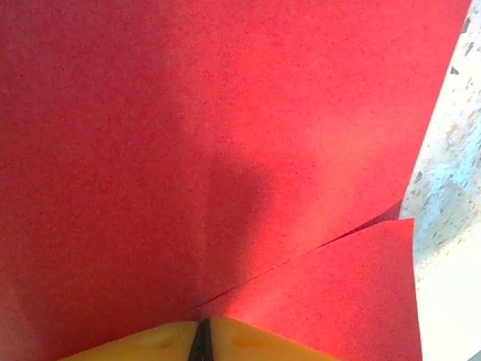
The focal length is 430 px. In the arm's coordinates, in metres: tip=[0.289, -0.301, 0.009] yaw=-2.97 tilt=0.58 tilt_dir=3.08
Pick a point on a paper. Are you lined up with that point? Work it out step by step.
Paper: at (171, 81)
Where the gripper would land: (197, 335)
Offset right in the image: about -0.004 m
Offset up in the image: about 0.059 m
Image right, in the arm's axes = (cos(yaw), sin(yaw)) = (cos(-2.97), sin(-2.97)) = (-0.985, -0.171)
Image up, in the arm's axes = (-sin(yaw), cos(yaw)) = (0.171, -0.985)
Move = offset right * image right + offset up * image up = -0.004 * (-0.985, -0.171) + 0.059 * (0.171, -0.985) = (0.014, -0.057) m
New position = tip + move = (0.289, -0.301) + (0.014, -0.057) = (0.303, -0.358) m
Distance to move = sqrt(0.014^2 + (-0.057)^2) = 0.059 m
Lined up (within 0.02 m)? 0.059 >= 0.02, so no
